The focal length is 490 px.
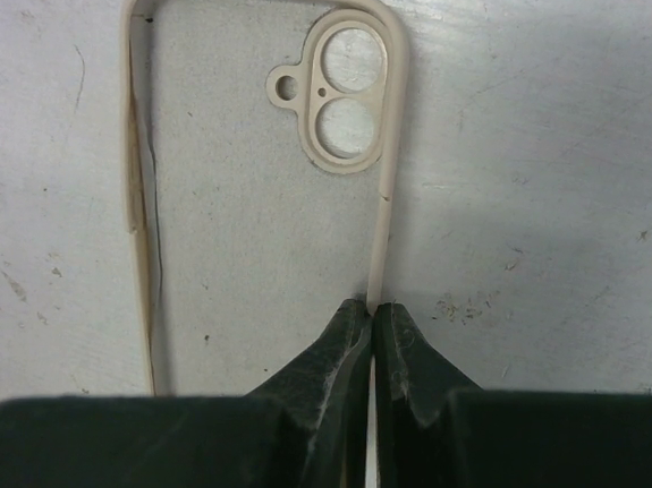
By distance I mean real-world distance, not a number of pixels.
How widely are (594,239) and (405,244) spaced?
53 mm

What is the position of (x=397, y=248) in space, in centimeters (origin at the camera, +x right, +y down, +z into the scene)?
(2.1, 0.1, 14.4)

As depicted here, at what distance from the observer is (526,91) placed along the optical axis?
0.397ft

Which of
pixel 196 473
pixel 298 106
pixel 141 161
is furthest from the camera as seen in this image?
pixel 141 161

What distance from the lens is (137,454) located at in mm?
32

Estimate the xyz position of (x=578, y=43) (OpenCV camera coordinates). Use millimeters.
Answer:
(62, -49, 114)

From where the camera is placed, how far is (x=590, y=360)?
0.458 feet

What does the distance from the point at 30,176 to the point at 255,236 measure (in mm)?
81

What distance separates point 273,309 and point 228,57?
0.252 ft

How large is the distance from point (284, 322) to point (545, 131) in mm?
97

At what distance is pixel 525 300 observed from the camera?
139mm

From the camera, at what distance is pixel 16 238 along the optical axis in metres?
0.18

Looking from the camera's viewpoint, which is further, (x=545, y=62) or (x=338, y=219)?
(x=338, y=219)

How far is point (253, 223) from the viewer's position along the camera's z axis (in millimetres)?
154

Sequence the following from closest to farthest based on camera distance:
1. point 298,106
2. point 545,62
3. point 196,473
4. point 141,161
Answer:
point 196,473
point 545,62
point 298,106
point 141,161

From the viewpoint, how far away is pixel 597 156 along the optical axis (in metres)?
0.12

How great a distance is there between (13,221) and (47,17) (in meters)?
0.07

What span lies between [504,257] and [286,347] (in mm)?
76

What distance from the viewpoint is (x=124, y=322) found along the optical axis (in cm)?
18.4

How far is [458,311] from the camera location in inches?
5.76

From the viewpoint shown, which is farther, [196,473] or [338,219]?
[338,219]

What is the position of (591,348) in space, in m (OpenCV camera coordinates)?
(0.079, 0.031, 0.138)

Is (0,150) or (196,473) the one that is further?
(0,150)
